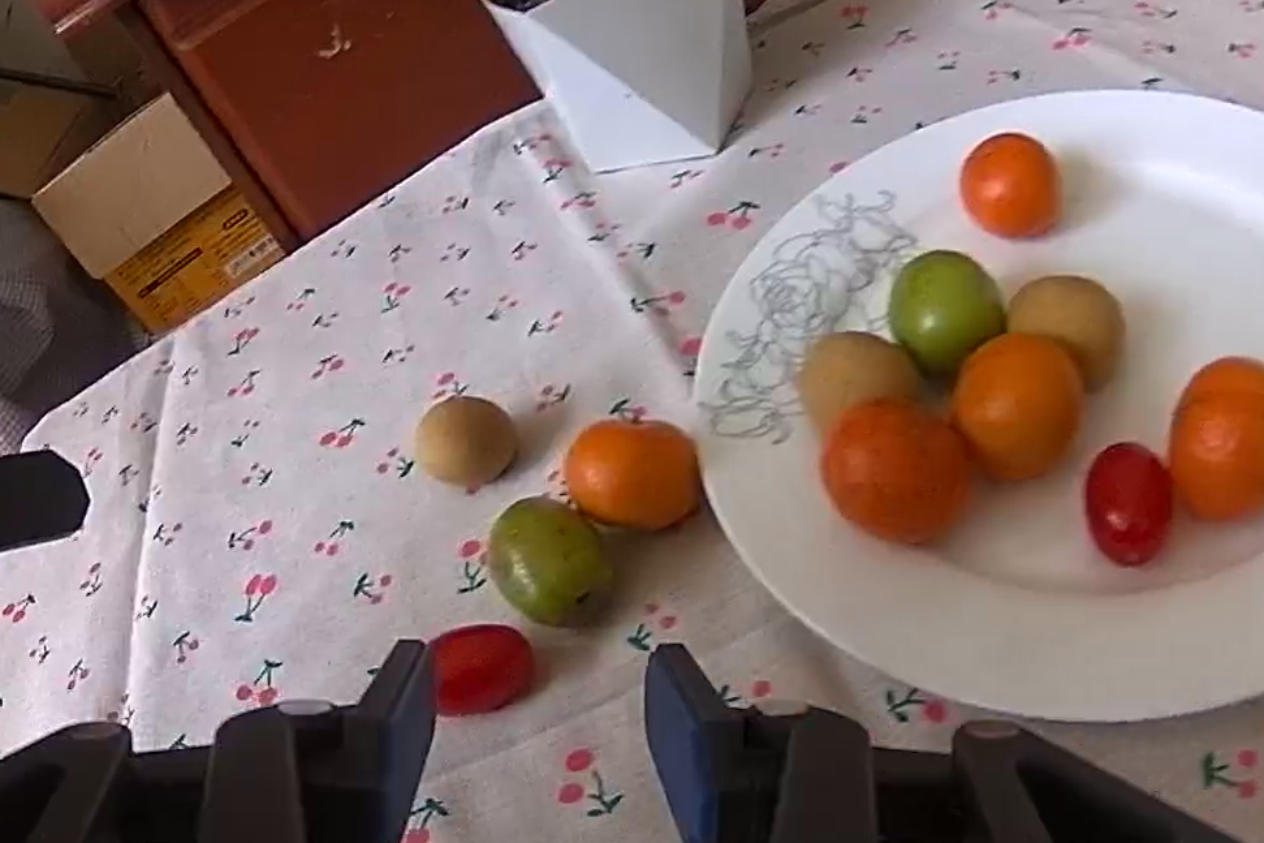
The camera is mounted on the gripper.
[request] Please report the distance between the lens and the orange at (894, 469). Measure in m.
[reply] 0.183 metres
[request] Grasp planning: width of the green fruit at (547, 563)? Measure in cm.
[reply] 3.2 centimetres
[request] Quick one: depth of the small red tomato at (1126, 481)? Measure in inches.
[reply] 6.5 inches
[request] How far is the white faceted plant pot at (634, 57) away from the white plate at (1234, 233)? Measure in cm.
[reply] 20.9 centimetres
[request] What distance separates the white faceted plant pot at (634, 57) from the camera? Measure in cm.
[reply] 32.5 centimetres
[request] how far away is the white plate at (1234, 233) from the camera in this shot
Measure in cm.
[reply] 20.6 centimetres
